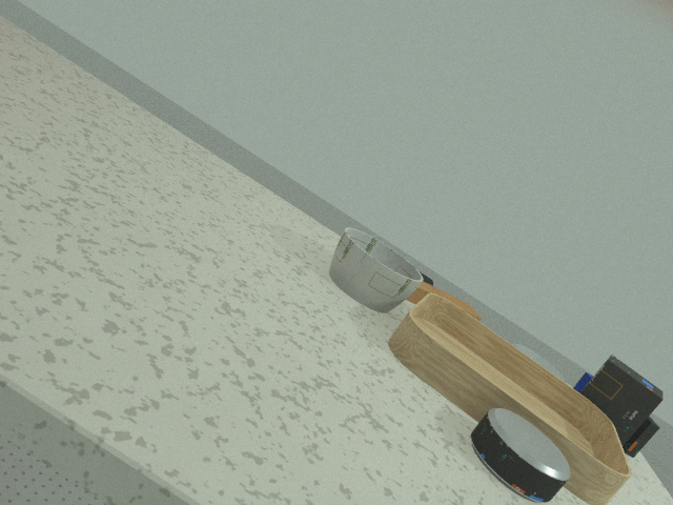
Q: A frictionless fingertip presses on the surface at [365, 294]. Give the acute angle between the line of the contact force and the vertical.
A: ~72 degrees
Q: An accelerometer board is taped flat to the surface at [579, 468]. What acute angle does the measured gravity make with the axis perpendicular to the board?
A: ~90 degrees
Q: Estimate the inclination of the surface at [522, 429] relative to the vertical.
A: ~90 degrees
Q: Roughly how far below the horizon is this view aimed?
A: ~14 degrees
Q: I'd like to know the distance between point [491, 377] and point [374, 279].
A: ~19.9 cm
